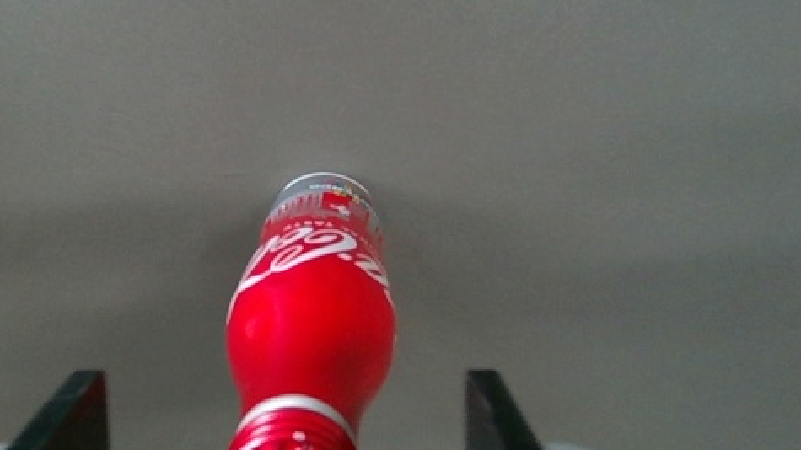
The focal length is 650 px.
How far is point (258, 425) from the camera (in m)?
0.140
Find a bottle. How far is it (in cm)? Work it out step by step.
Pixel: (309, 322)
Edge pixels: (232, 367), (387, 372)
Size in the image = √((387 - 232)² + (372 - 367)²) = 155 px
Physical size ≈ 4.2 cm
Depth = focal length · physical size / size in the image = 650 · 4.2 / 155 = 17.6 cm
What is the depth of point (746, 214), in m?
0.298
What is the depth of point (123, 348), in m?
0.315
